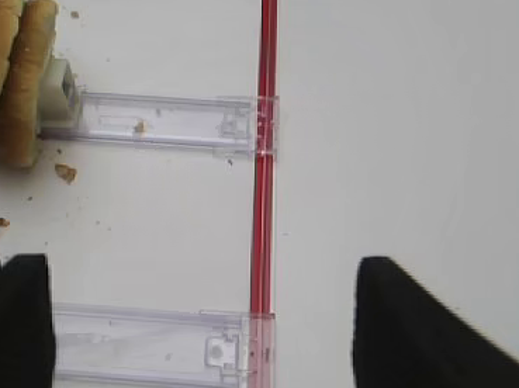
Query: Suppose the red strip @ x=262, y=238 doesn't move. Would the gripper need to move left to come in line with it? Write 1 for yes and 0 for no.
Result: 0
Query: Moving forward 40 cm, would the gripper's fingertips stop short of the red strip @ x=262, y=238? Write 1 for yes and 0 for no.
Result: 0
